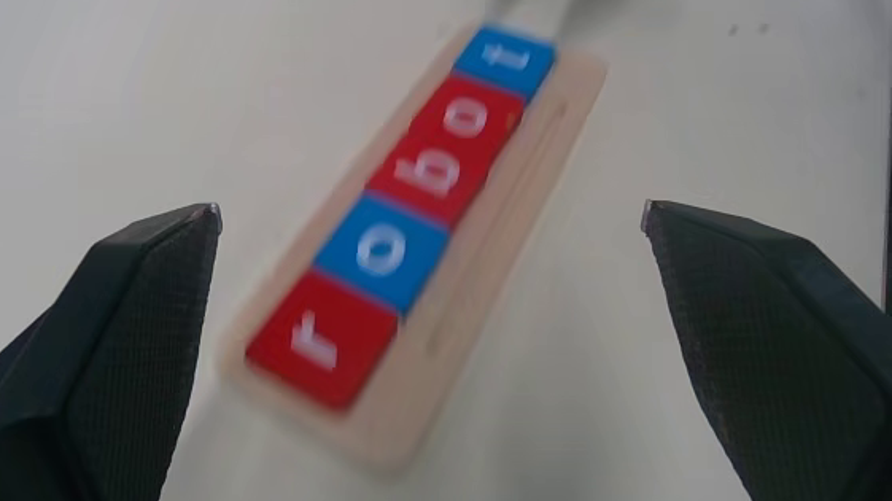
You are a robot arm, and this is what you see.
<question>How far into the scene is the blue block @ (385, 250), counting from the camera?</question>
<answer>about 182mm</answer>
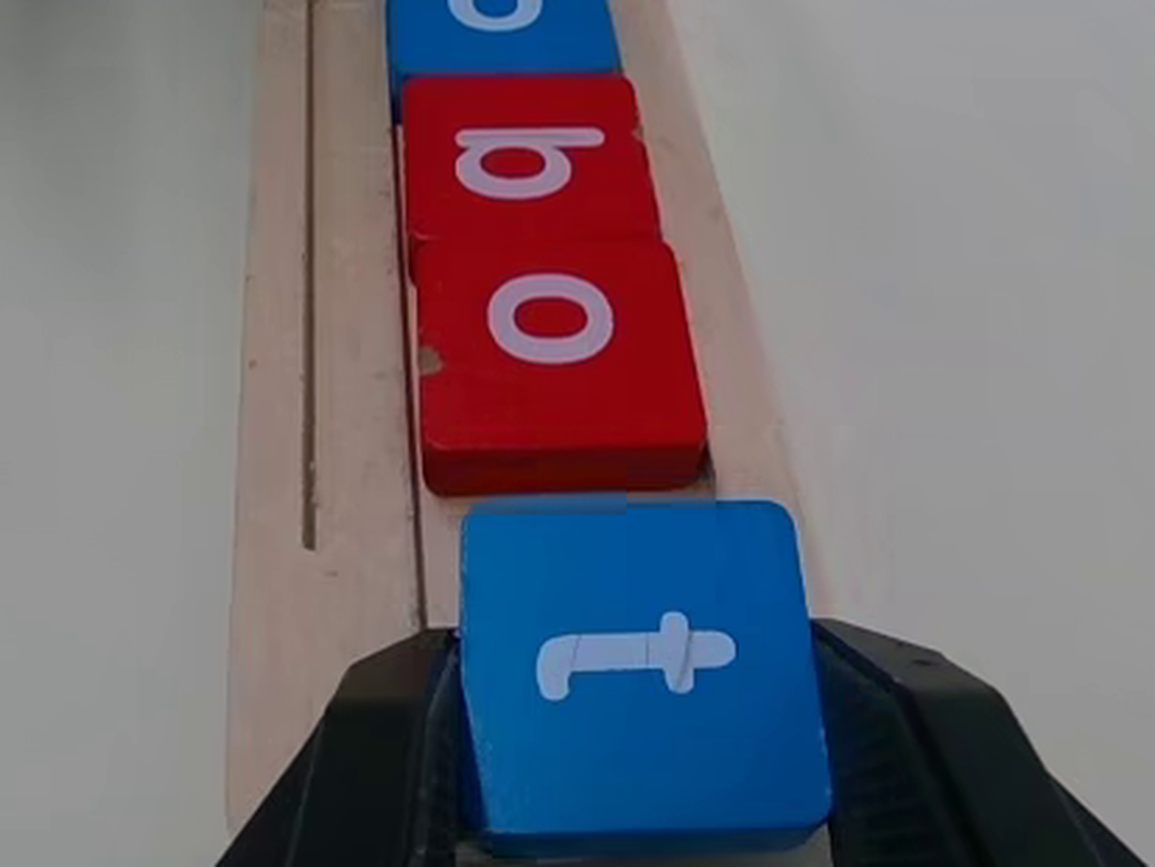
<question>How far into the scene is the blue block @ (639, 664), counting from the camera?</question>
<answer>about 92mm</answer>
